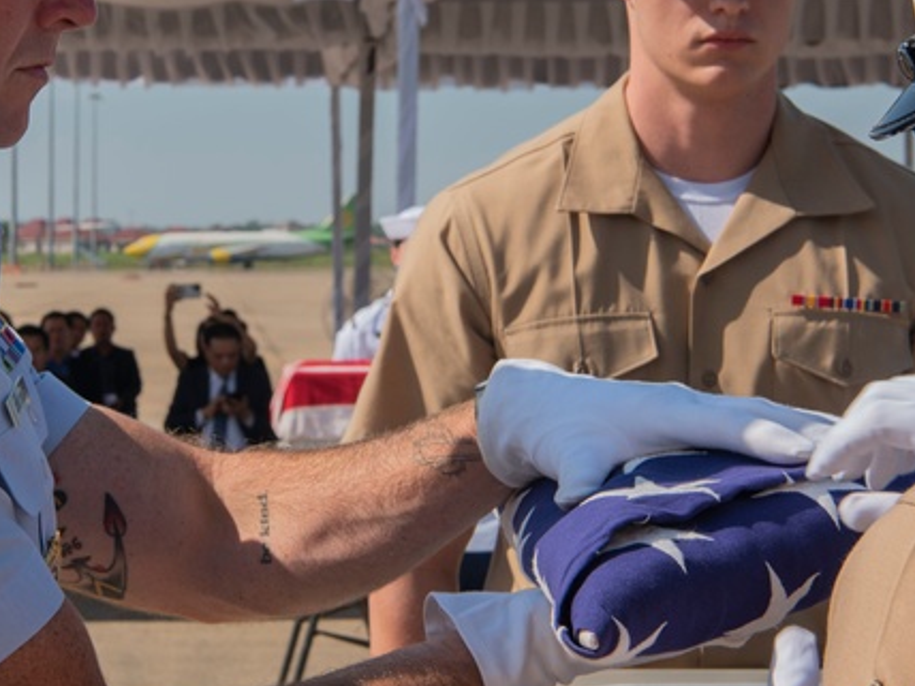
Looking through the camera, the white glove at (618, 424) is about 1.67 metres away.
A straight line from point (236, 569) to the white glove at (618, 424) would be 0.37 metres long.
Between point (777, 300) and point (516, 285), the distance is 0.20 metres.
